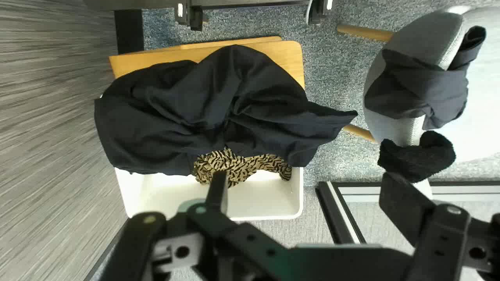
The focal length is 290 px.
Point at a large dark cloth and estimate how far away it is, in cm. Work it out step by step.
Position in the image: (218, 109)
Opposite edges: (94, 119), (313, 102)
Size in the image = sqrt((313 - 94)**2 + (119 - 102)**2) = 220 px
True size ~ 36.8 cm
Depth = focal length * true size / size in the image = 290 * 36.8 / 220 = 48.5 cm
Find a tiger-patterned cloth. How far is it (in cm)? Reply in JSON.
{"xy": [222, 164], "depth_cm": 67.4}
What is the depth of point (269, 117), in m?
0.515
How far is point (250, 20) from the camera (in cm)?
130.3
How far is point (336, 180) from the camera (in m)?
1.602
